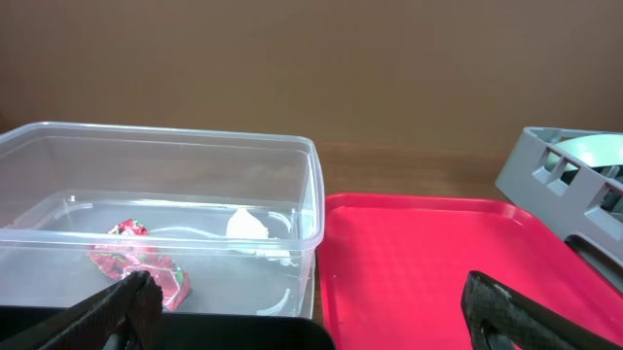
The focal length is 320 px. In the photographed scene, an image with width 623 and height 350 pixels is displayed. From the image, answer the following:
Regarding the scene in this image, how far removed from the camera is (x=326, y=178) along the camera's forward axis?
505 mm

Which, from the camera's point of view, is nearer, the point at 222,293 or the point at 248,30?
the point at 222,293

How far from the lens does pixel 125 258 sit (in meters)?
0.21

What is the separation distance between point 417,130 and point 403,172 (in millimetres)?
126

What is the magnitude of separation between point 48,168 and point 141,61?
27.1 centimetres

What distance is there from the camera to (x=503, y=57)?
1.839 feet

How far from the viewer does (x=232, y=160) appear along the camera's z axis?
1.250 ft

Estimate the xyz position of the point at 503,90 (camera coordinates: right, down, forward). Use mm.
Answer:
(361, -161, 590)

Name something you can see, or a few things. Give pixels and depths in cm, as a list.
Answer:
- wrapper (137, 262): 21.7 cm
- tissue (248, 224): 32.9 cm

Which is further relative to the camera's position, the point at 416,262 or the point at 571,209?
the point at 571,209

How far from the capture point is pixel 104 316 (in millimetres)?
71

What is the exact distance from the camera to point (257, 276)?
234mm

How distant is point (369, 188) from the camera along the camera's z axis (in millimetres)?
492

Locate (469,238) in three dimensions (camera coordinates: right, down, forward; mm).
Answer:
(200, 80, 400)

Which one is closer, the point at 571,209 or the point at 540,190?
the point at 571,209

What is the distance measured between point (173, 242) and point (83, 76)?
0.53 m

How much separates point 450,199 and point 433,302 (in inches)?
7.15

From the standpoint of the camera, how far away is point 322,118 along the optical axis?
60.9 cm
